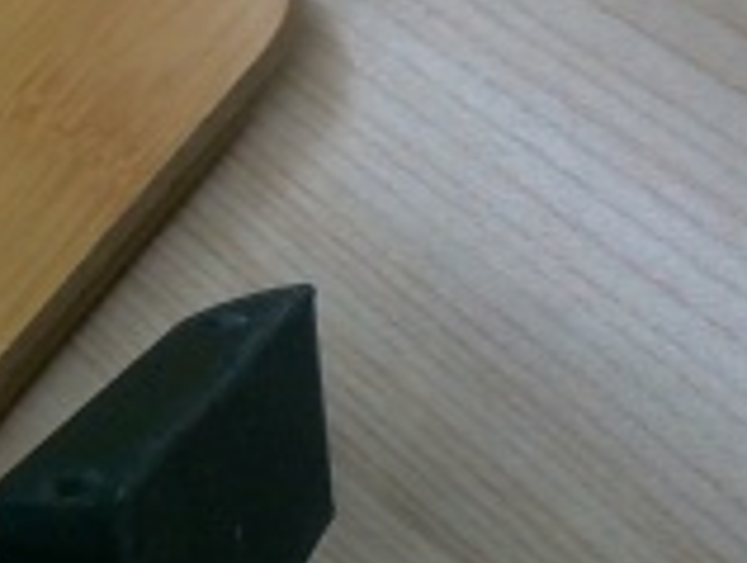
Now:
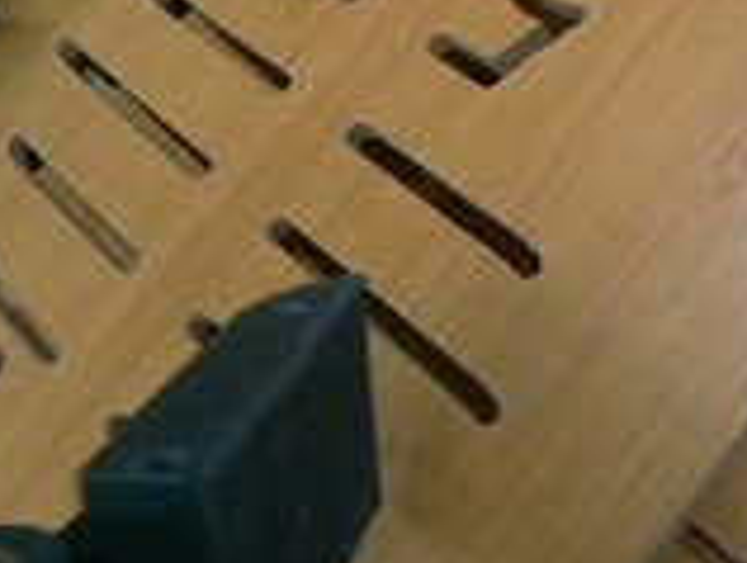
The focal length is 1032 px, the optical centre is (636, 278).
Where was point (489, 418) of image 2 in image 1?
moved
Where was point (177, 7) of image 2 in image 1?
out of view
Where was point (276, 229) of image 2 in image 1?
out of view
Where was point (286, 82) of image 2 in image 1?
out of view
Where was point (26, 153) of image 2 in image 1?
out of view
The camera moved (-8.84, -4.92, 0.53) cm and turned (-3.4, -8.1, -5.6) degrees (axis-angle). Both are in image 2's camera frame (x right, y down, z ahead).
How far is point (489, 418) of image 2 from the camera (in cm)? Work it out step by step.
Same point in image 1: it moved, so can't triangulate
Estimated depth ≈ 10.2 cm
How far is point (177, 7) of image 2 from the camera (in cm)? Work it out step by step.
Same point in image 1: out of view, so can't triangulate
Estimated depth ≈ 14.9 cm
